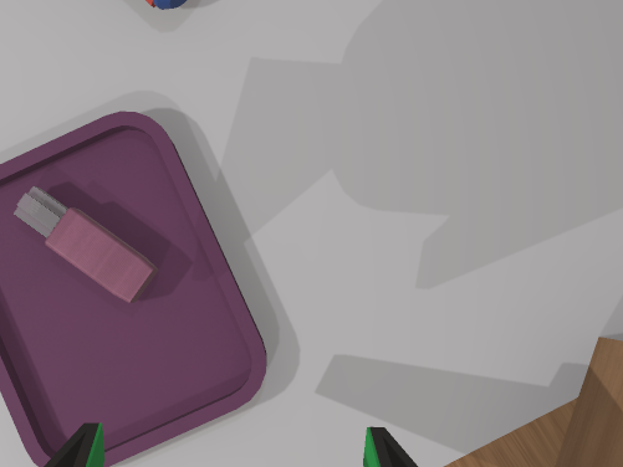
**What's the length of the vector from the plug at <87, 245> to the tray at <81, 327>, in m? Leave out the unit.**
0.031

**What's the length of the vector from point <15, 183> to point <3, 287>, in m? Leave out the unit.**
0.037

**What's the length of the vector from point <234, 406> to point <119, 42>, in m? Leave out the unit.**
0.133

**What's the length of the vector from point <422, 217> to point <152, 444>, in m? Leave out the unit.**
0.119

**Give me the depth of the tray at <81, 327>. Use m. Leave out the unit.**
0.234

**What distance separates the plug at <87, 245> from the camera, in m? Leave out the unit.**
0.224

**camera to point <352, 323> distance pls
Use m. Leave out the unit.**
0.241

